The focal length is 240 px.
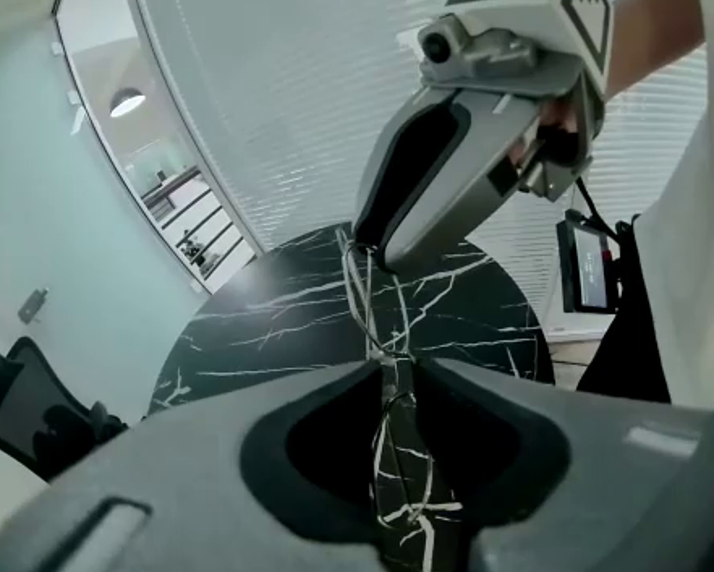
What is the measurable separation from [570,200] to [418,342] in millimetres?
523

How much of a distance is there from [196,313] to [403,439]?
0.636 meters

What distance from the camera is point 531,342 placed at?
0.949ft

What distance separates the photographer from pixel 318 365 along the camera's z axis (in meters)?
0.408

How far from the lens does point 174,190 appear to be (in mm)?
1665

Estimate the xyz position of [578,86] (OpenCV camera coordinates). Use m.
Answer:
(0.090, -0.080, 0.054)

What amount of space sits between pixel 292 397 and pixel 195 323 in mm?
694

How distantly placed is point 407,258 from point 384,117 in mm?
528

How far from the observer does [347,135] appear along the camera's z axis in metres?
0.541

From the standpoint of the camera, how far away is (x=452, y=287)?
0.405 meters

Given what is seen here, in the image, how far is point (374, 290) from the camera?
47.0 cm

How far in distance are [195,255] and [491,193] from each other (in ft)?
7.502

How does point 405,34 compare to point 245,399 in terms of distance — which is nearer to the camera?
point 245,399

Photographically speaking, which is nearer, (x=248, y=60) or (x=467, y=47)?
(x=467, y=47)

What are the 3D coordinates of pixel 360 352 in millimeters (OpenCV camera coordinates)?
(4, 107, 394)

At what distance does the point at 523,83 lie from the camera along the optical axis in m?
0.067

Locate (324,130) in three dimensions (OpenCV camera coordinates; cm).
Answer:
(-9.5, -39.2, 54.9)

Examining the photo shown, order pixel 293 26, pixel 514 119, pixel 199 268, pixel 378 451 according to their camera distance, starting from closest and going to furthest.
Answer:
1. pixel 514 119
2. pixel 378 451
3. pixel 293 26
4. pixel 199 268

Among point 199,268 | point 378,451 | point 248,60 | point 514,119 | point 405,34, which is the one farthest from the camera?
point 199,268

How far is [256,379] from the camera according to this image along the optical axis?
1.419ft

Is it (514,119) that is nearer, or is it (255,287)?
(514,119)

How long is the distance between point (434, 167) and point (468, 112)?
3.5 centimetres

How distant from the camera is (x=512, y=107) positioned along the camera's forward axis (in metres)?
0.074
